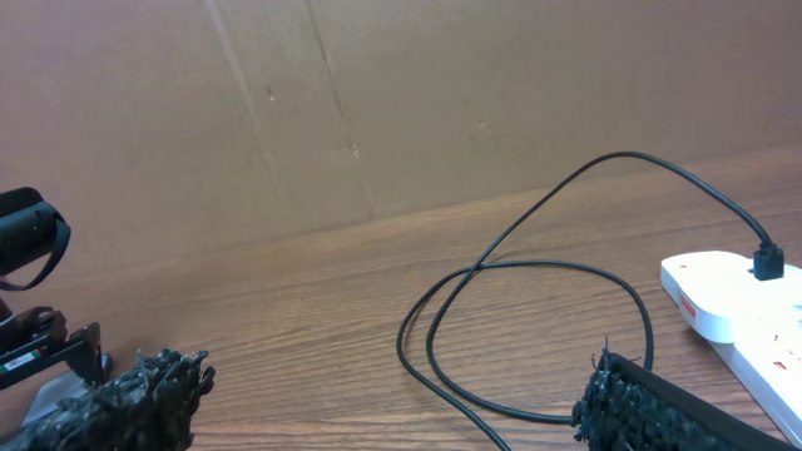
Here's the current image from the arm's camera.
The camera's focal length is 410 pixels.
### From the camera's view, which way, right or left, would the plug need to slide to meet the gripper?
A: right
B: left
B

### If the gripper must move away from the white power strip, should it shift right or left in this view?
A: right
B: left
B

